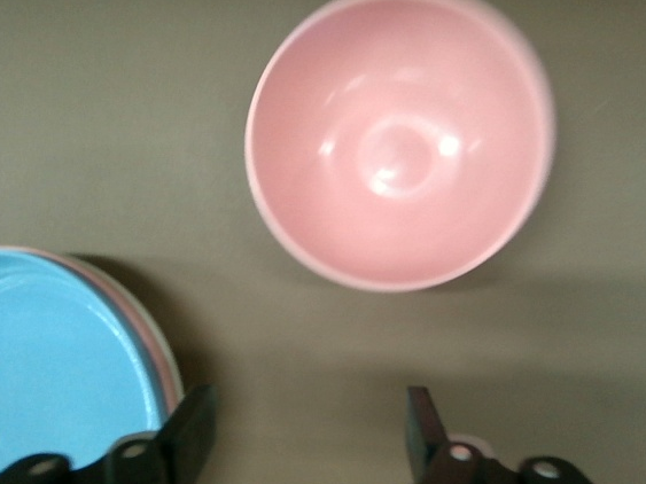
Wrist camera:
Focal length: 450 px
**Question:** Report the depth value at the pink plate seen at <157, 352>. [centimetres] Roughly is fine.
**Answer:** approx. 24 centimetres

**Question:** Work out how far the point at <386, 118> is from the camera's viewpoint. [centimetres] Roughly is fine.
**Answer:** approx. 24 centimetres

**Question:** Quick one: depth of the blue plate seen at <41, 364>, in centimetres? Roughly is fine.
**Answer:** approx. 28 centimetres

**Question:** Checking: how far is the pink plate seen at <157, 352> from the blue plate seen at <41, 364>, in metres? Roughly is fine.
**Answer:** approx. 0.09 metres

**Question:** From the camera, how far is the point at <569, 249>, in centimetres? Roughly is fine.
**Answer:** approx. 23 centimetres

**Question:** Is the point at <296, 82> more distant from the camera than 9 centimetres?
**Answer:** yes

